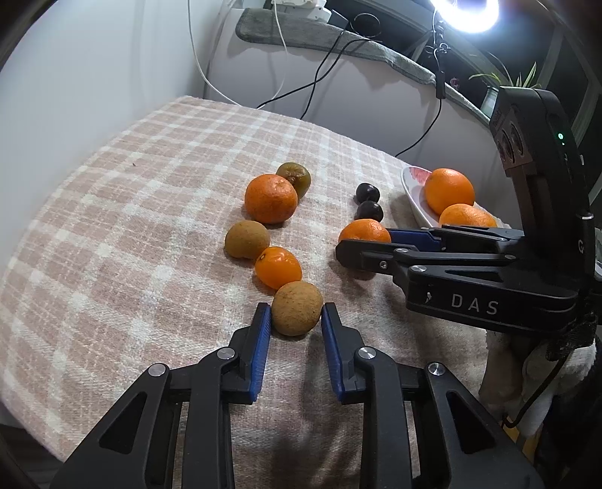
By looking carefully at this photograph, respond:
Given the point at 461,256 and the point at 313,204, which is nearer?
the point at 461,256

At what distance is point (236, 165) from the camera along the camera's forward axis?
208 millimetres

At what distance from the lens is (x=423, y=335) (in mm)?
146

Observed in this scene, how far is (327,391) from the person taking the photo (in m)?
0.107

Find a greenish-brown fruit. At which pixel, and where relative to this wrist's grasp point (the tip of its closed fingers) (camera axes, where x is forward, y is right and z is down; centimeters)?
[294,178], offset (5.1, -0.1, -9.3)

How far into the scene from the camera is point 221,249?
5.68 inches

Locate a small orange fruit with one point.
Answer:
(278, 267)

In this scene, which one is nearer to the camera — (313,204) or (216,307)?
(216,307)

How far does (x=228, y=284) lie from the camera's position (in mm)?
131

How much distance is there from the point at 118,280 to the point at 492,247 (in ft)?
0.780

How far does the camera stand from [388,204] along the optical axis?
249 mm

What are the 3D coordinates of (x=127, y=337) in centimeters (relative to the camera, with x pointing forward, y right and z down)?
(9.1, -8.8, 4.5)

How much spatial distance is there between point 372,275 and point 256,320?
0.332ft

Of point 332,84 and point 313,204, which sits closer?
point 313,204

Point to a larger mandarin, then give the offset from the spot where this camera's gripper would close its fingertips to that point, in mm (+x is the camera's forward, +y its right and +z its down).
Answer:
(271, 198), offset (24, -17, -70)

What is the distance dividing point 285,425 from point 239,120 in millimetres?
333

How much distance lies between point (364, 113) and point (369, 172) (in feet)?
0.869

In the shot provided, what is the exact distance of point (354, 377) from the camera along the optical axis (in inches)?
2.80

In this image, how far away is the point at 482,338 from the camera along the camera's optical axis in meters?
0.158

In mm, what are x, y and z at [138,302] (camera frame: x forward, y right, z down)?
(104, -88, 29)
